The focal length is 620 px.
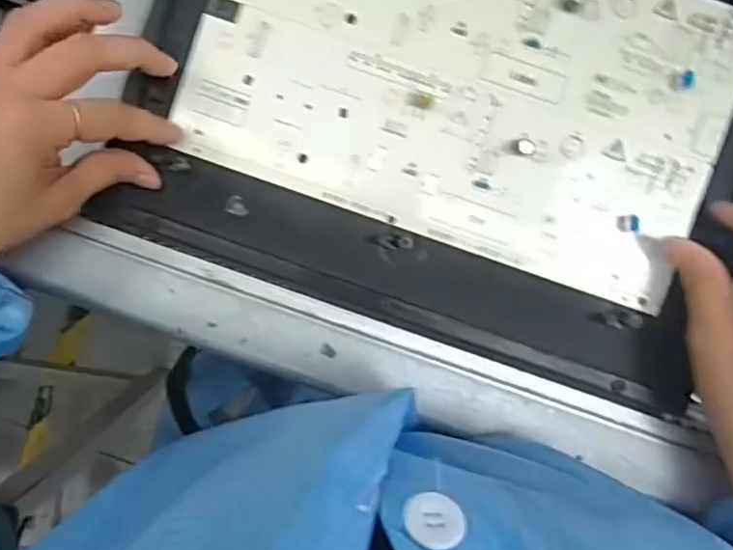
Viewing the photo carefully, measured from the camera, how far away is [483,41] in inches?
13.44

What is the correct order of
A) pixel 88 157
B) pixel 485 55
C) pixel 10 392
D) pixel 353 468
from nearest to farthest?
pixel 353 468 → pixel 88 157 → pixel 485 55 → pixel 10 392

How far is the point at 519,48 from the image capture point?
34.3 centimetres

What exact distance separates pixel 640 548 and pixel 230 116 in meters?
0.279

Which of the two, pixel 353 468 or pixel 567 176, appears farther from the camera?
pixel 567 176

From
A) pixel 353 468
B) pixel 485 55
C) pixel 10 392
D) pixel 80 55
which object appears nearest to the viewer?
pixel 353 468

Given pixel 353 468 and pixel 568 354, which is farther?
pixel 568 354

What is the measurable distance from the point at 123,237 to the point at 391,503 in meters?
0.217

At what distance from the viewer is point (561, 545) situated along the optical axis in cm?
21.6

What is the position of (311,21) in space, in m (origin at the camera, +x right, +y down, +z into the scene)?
(-0.031, -0.142, 0.338)

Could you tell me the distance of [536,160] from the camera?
13.77 inches

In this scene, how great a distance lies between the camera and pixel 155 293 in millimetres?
340

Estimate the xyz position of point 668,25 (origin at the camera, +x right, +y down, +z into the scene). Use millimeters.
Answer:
(165, -138, 345)

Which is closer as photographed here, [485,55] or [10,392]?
[485,55]

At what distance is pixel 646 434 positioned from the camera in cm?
35.9

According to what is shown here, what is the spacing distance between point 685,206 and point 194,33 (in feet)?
0.951

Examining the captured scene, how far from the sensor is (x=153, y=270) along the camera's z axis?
34.1 centimetres

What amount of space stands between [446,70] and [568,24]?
70 mm

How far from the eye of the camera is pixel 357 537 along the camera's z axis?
0.197 meters

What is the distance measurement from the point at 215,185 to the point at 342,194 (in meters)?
0.072

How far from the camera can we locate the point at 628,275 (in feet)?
1.177

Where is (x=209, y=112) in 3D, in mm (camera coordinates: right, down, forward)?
(-89, -92, 341)

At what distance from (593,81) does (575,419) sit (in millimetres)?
187
